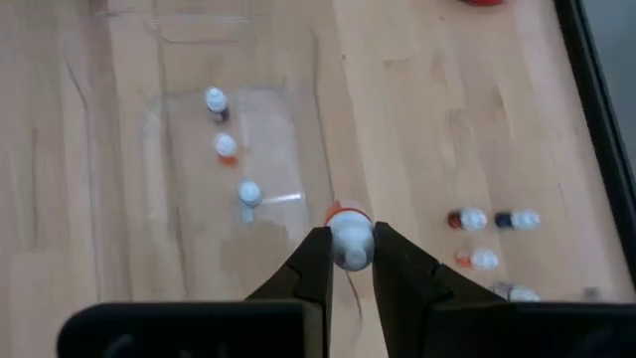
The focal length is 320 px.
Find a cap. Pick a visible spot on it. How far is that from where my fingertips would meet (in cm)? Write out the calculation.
Where the fingertips would meet: at (350, 235), depth ≈ 10.9 cm
Cap: at (215, 97), depth ≈ 28.4 cm
Forward = object depth - fingertip depth = 28.4 - 10.9 = 17.5 cm
Right of the fingertips ≈ -10.3 cm
Down from the fingertips ≈ -9.2 cm
Straight-line distance = sqrt(forward^2 + right^2 + down^2) = sqrt(17.5^2 + (-10.3)^2 + (-9.2)^2) = 22.3 cm
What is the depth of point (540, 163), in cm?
37.5
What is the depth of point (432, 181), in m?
0.348
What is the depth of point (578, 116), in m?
0.397
